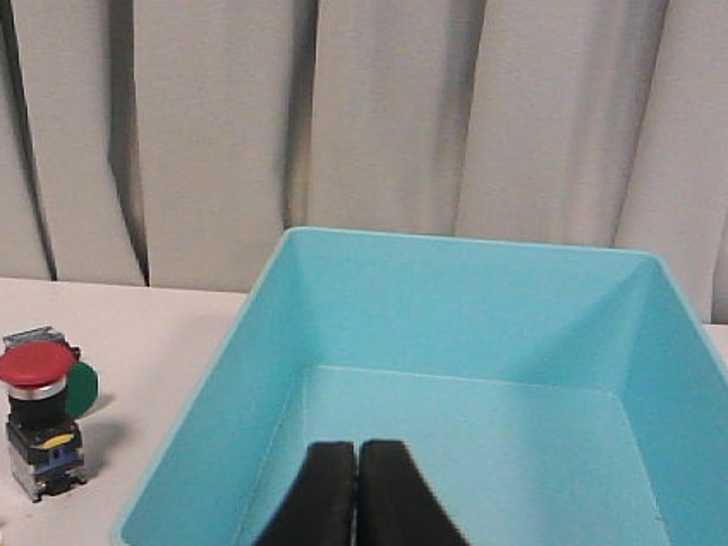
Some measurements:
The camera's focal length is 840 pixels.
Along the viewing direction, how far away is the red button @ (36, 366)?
Estimated at 0.430 meters.
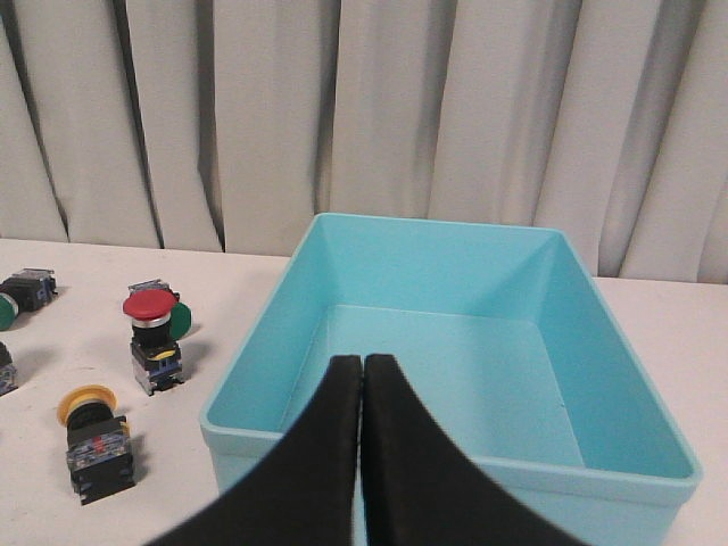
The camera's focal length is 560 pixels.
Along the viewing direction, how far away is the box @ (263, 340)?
Estimated at 0.372 meters.
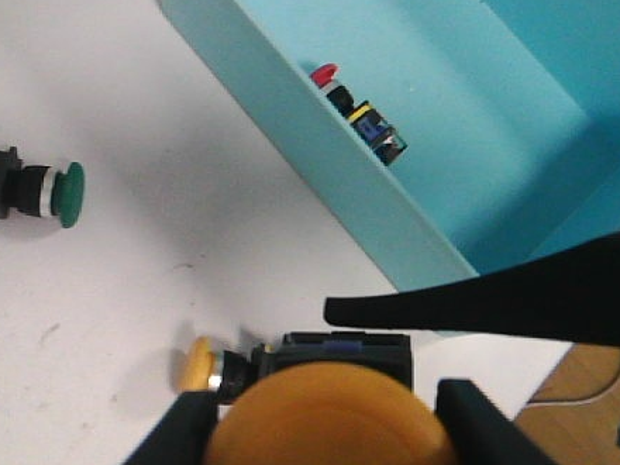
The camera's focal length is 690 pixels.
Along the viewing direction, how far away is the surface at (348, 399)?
Estimated at 0.089 meters.
